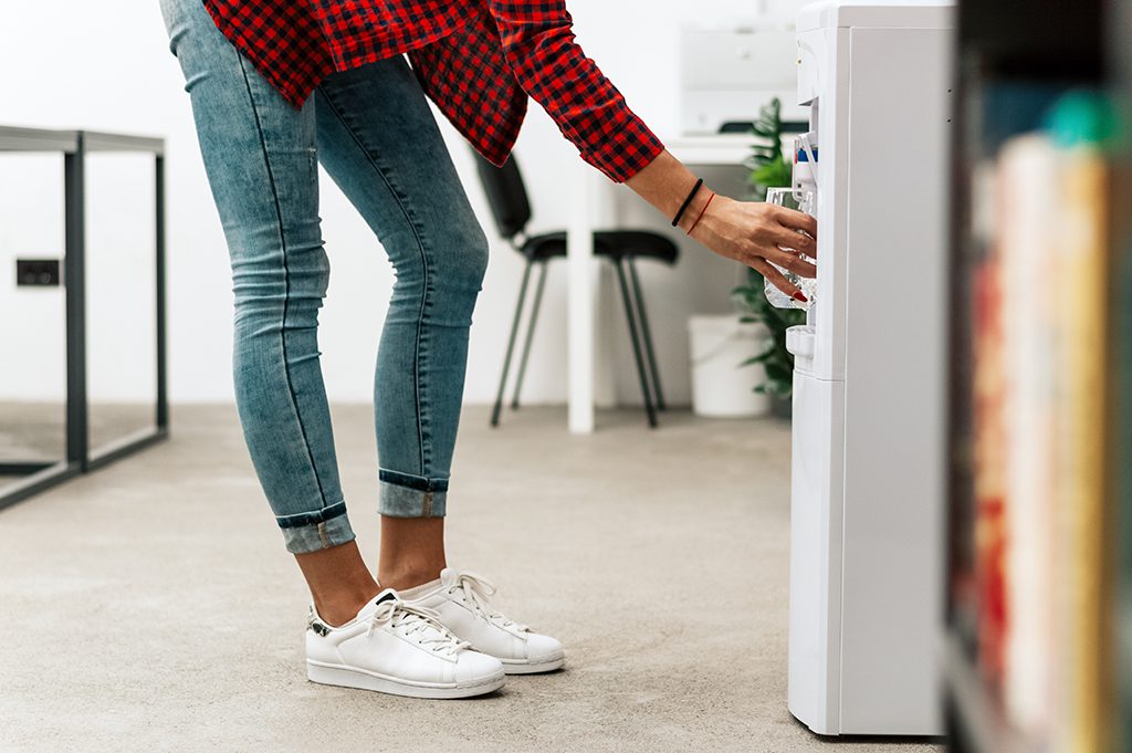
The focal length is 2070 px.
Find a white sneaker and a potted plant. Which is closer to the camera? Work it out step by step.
White sneaker: at (397, 652), depth ≈ 283.5 cm
Potted plant: at (754, 284), depth ≈ 498.7 cm
Compare the depths: 283.5 < 498.7
Answer: white sneaker
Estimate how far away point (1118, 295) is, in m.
1.75
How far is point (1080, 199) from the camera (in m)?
1.76
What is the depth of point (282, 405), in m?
2.77
